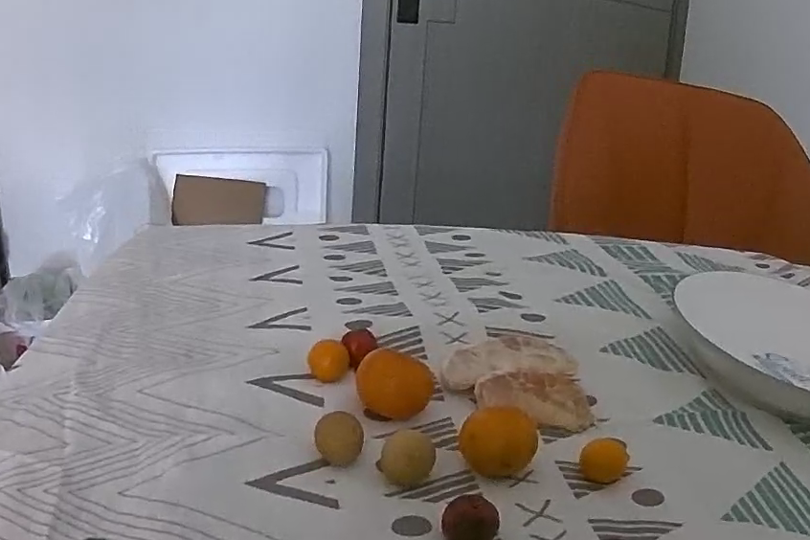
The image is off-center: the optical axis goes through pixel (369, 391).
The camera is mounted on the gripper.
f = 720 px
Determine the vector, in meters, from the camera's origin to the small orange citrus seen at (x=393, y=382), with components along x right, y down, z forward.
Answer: (0.019, 0.002, 0.383)
